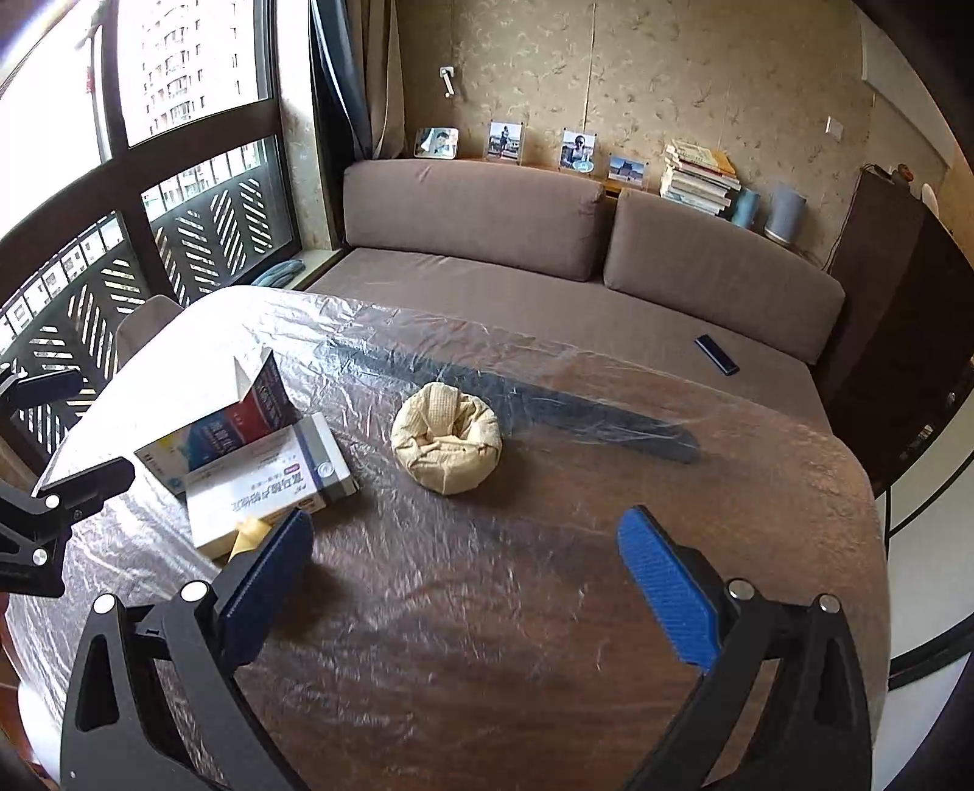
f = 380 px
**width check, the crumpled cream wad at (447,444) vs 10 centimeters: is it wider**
Nope.

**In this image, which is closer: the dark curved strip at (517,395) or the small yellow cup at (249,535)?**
The small yellow cup.

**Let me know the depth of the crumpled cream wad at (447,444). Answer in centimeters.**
18.2 centimeters.

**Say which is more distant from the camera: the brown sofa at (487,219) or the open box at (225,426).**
The brown sofa.

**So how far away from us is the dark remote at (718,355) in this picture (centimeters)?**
95.7 centimeters.

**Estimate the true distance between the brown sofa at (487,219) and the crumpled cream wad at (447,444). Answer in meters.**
1.127 meters.

